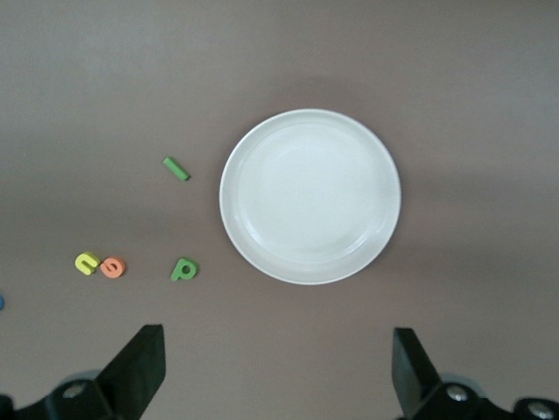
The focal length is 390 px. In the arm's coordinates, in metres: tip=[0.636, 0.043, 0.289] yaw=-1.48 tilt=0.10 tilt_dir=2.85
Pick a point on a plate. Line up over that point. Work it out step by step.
Plate: pixel (310, 187)
Where the gripper would land: (304, 195)
Error right in the picture ≈ 0.007 m
Error up in the picture ≈ 0.009 m
Picture right, in the arm's axes = (cos(yaw), sin(yaw)) = (cos(-1.48), sin(-1.48)) = (0.091, -0.996)
Picture up, in the arm's axes = (-sin(yaw), cos(yaw)) = (0.996, 0.091)
Move = error right × picture right + error up × picture up = 0.007 × (0.091, -0.996) + 0.009 × (0.996, 0.091) = (0.010, -0.006) m
New position = tip + move = (0.636, 0.043) + (0.010, -0.006) = (0.646, 0.037) m
Distance to move = √(0.010² + (-0.006)²) = 0.012 m
Already lined up (within 0.02 m)? 0.012 < 0.02, so yes
